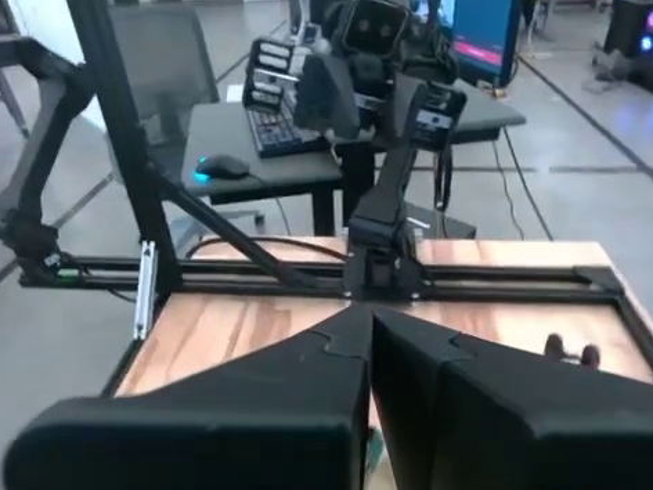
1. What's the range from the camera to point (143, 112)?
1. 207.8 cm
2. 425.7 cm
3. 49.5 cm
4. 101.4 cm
1
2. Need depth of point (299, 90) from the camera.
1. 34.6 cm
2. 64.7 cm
1
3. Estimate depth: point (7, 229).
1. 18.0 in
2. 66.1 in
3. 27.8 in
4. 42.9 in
3
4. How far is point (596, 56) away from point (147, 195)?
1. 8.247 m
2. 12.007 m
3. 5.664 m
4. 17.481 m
3
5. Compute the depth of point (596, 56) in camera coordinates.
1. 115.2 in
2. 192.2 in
2
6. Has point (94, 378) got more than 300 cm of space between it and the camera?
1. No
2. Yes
1
